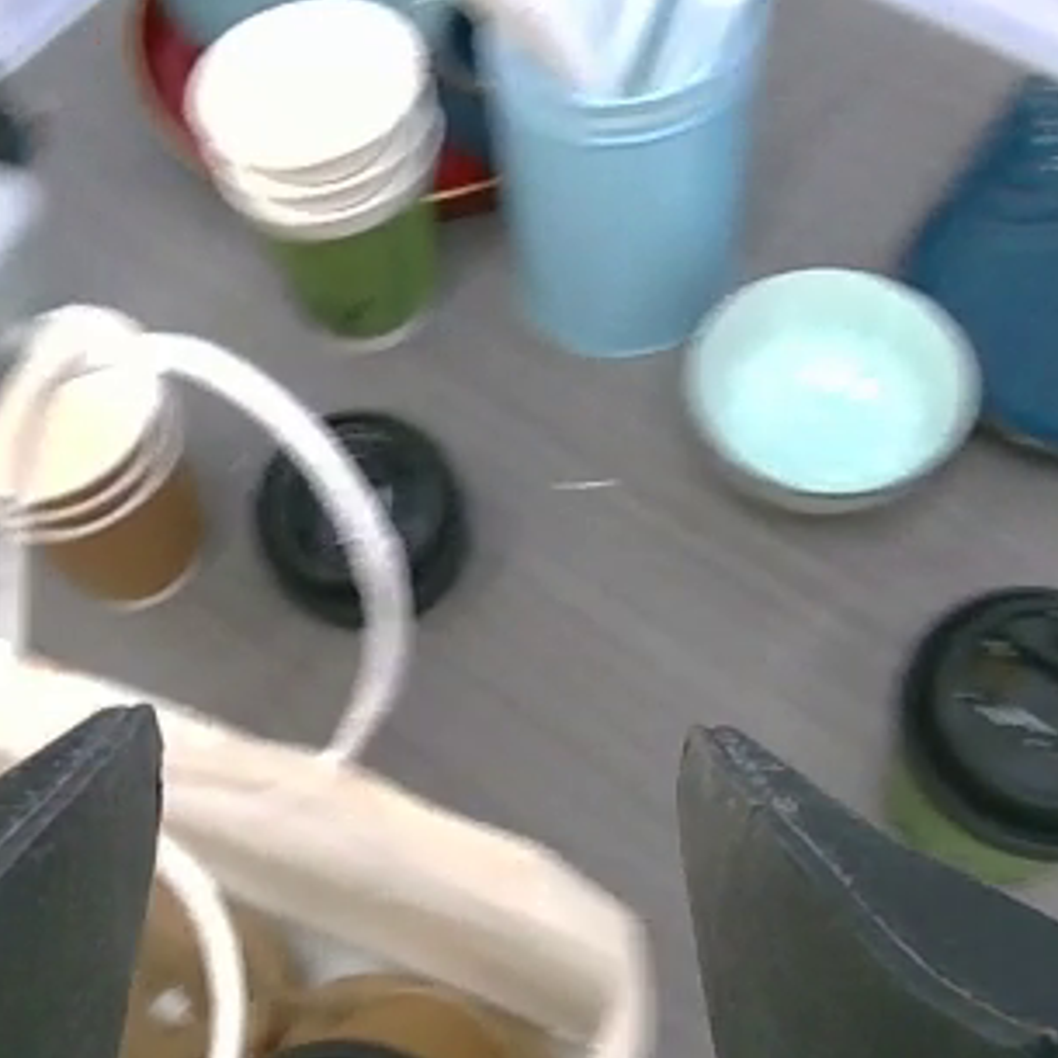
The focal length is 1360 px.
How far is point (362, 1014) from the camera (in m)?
0.392
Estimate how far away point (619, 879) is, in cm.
52.3
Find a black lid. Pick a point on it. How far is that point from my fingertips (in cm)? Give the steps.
Where the fingertips would meet: pixel (413, 763), depth ≈ 14.9 cm
Black lid: pixel (1045, 712), depth ≈ 40.9 cm
Forward = object depth - fingertip depth = 40.9 - 14.9 = 26.0 cm
Right of the fingertips ≈ 18.6 cm
Down from the fingertips ≈ 1.7 cm
Straight-line distance = √(forward² + right² + down²) = √(26.0² + 18.6² + 1.7²) = 32.0 cm
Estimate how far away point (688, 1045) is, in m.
0.492
